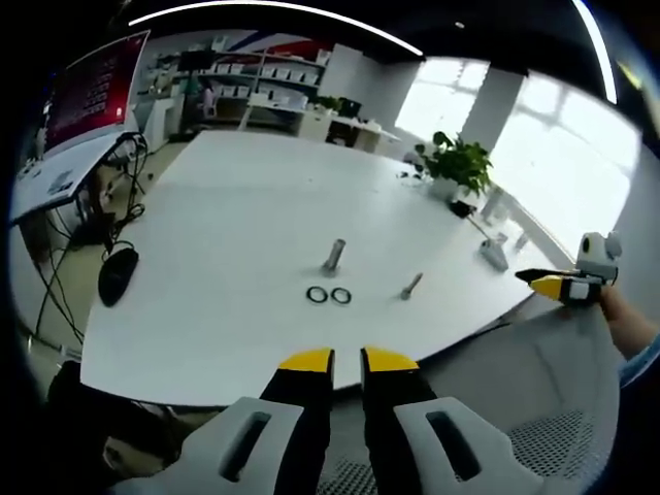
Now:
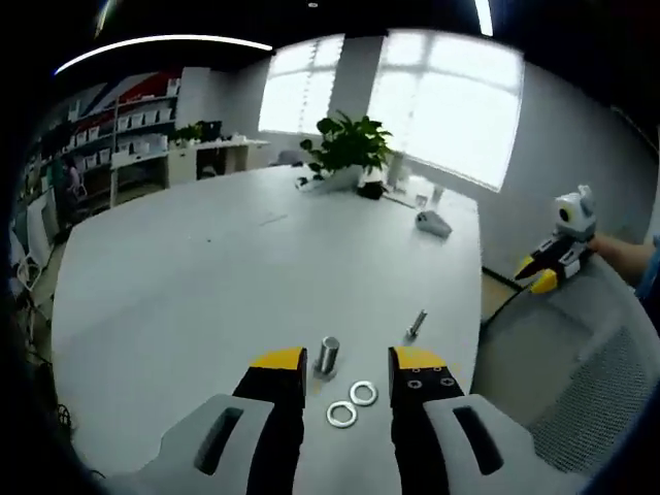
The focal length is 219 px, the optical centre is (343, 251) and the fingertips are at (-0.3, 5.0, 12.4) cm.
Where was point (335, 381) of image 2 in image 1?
[329, 280]
